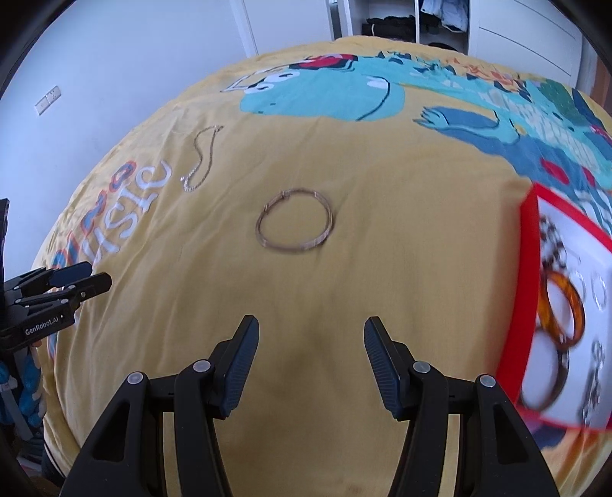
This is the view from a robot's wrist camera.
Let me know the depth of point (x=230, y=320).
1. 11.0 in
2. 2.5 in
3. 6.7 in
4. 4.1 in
3.
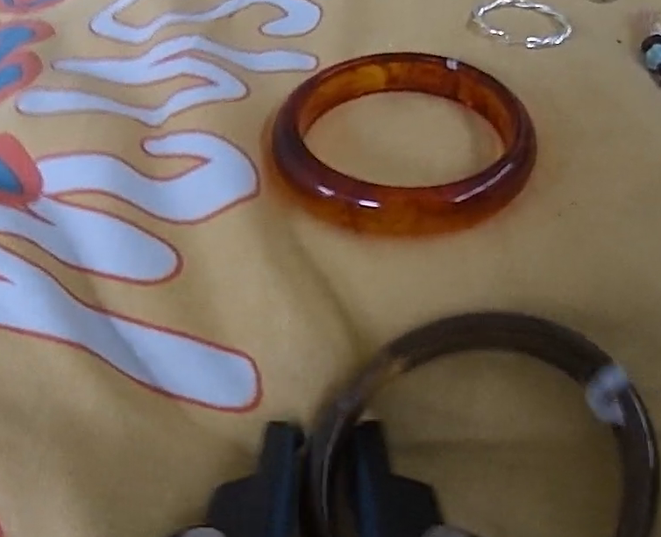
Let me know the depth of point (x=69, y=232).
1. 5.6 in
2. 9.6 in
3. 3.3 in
1.
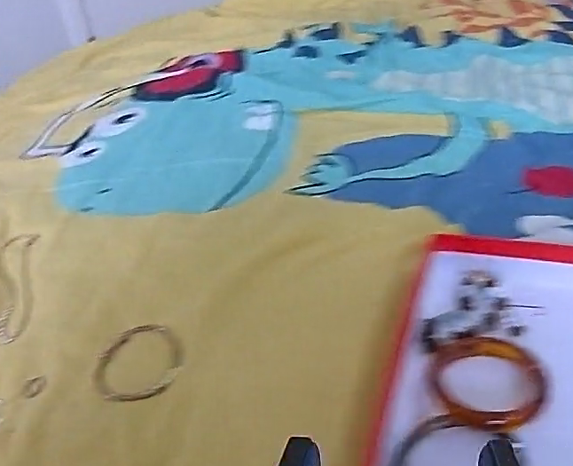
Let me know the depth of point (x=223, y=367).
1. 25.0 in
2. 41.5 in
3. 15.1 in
3.
